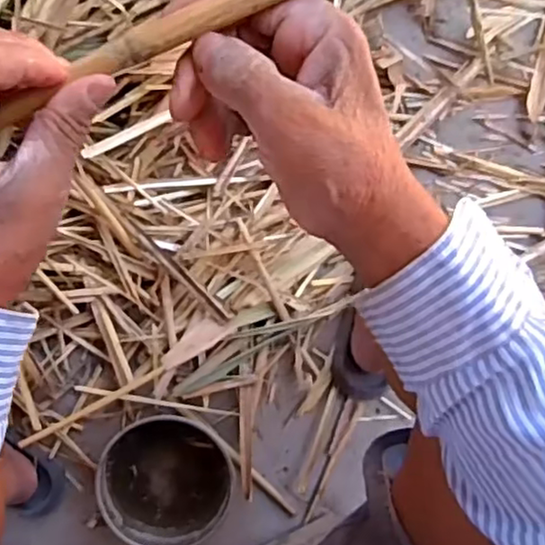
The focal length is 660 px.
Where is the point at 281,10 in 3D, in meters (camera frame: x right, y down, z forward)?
(0.002, -0.110, 0.295)

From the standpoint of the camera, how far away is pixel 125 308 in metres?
0.787

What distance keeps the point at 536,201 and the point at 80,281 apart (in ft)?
1.936

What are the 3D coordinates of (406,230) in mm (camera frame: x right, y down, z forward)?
(58, -17, 303)

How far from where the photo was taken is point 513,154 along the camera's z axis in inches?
36.20

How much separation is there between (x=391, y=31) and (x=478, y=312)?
659 mm

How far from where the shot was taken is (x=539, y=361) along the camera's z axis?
308 mm

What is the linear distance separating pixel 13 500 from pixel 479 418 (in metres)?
0.616

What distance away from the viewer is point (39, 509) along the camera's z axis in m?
0.778

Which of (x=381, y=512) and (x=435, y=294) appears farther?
(x=381, y=512)

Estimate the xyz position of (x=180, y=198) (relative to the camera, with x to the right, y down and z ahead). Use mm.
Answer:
(-117, -91, 828)

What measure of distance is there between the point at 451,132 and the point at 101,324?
0.512m

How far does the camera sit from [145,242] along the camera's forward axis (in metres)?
0.760

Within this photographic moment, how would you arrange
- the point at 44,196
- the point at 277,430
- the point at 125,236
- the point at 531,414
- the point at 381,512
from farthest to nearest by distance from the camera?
the point at 277,430, the point at 125,236, the point at 381,512, the point at 531,414, the point at 44,196

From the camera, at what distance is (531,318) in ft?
1.024

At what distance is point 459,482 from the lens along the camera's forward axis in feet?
1.213

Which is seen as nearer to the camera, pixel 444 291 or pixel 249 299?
pixel 444 291

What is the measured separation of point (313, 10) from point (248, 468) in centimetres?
62.6

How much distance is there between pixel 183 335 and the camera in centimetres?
78.0

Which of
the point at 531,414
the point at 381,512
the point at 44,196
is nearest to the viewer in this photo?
the point at 44,196

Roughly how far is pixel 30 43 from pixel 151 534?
63.5 cm

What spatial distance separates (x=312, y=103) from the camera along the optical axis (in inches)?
10.86

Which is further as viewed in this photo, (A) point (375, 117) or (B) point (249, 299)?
(B) point (249, 299)
